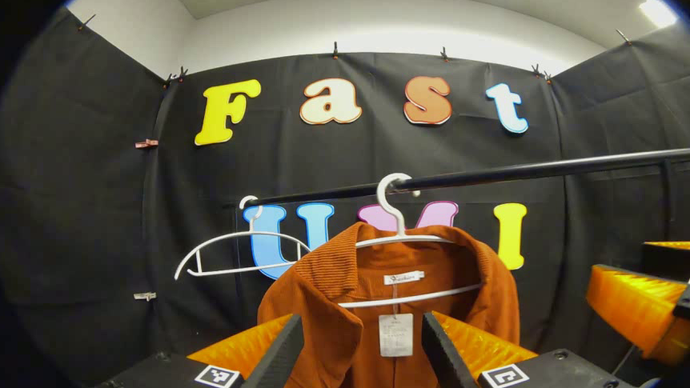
Using depth, how far is the spot at <258, 303> from the spot at <493, 181>? A rough figure will do. -> It comes to 90cm.
Is the spot at <493, 181> more distant from the camera than 50cm? -> no
Estimate, in the real 3D scene, the distance from the spot at <413, 118> to the spot at <362, 386>. A rough figure will do. -> Straight line: 96cm.
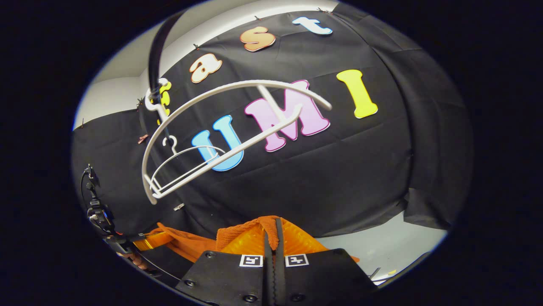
Using depth, how far is the spot at <288, 115> from the spot at <294, 148>? A rough figure will do. -> It comes to 19cm.
Is the spot at <294, 148> more distant from the camera than 100cm? -> no
Estimate, in the real 3D scene, the distance from the spot at <366, 123> to the spot at <235, 245>. A rough figure will do. -> Straight line: 79cm.
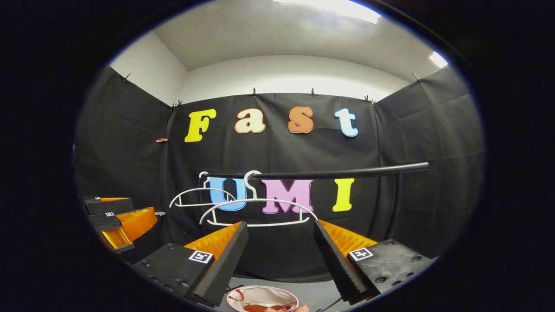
Using depth, how far is the spot at <310, 153> from the spot at <328, 66>? A rough figure will do. -> It comes to 162cm.
Is the spot at <310, 153> more distant from the camera than 50cm? -> yes
Estimate, in the real 3D scene, the distance from the spot at <243, 56> to the spot at <295, 67>. A rough figure will do. -> Straight line: 85cm.
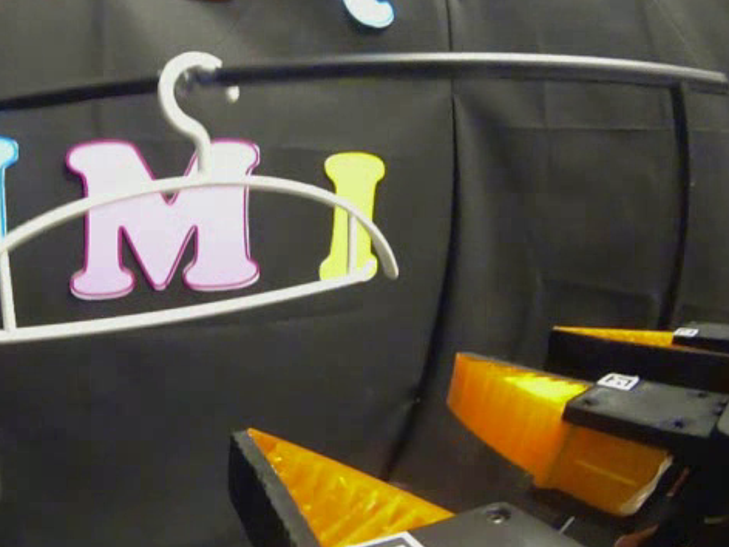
Using depth, how far is the spot at <289, 243> from the spot at <11, 65>? A rough figure will do. -> It comes to 64cm.
Is the spot at <30, 166> more distant from the camera than 41cm? -> yes
Estimate, in the real 3D scene, the distance from the spot at <30, 166> to the spot at <183, 354>. A rough figure will do. -> Straight line: 48cm.
